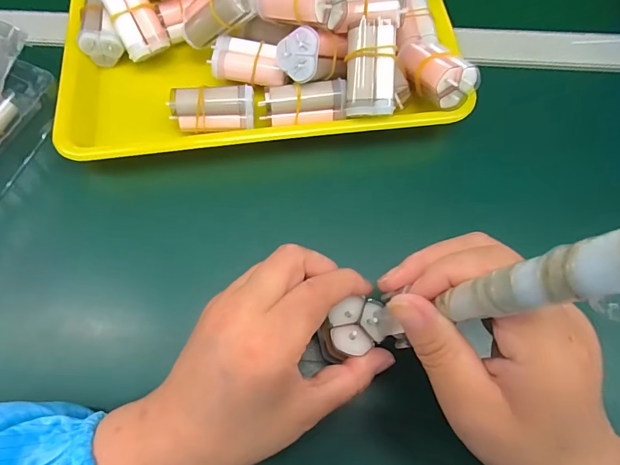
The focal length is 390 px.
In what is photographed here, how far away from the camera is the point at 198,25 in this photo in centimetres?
32.5

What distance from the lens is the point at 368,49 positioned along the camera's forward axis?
0.944ft

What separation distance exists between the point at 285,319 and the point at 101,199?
0.223 meters

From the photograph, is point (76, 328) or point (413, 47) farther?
point (413, 47)

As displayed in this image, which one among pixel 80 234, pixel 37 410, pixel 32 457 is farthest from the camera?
pixel 80 234

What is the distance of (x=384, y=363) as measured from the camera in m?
0.218

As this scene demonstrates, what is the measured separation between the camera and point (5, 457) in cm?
18.5

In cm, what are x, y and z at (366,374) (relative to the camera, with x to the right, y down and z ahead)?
(2.9, 7.5, 21.3)

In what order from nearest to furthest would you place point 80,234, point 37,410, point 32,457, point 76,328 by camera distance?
point 32,457 → point 37,410 → point 76,328 → point 80,234

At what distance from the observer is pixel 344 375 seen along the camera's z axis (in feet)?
0.687

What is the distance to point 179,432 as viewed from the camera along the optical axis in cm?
18.8

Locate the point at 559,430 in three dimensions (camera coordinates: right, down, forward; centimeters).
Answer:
(9.7, 7.8, 16.5)

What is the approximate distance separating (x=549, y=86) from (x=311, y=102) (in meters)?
0.227

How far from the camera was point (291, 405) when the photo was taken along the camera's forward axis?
0.630 feet

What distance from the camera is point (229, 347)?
18.3 cm

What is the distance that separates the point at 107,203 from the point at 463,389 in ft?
0.950

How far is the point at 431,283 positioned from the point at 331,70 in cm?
20.1

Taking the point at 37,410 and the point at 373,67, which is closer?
the point at 37,410

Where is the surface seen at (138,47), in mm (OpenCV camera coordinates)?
(-148, -159, 328)

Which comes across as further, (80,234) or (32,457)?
(80,234)

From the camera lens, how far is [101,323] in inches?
10.75

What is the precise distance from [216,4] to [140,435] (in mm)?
299

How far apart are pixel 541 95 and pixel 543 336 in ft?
0.995
